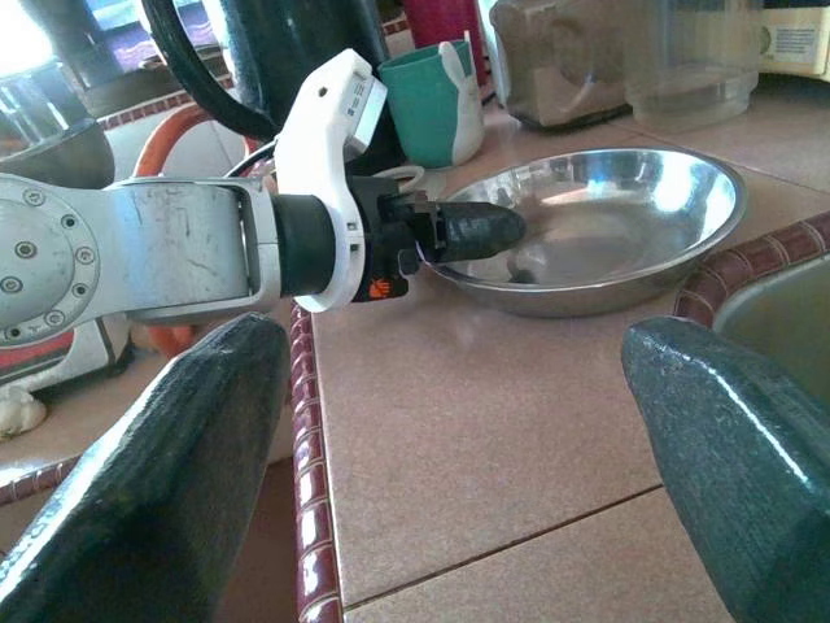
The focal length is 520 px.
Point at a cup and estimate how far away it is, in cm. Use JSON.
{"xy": [433, 96], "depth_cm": 43.0}
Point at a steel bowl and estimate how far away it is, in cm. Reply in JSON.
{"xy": [620, 219], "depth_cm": 30.7}
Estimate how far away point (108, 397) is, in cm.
51.7
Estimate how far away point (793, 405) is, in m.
0.06
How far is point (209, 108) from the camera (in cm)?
43.5
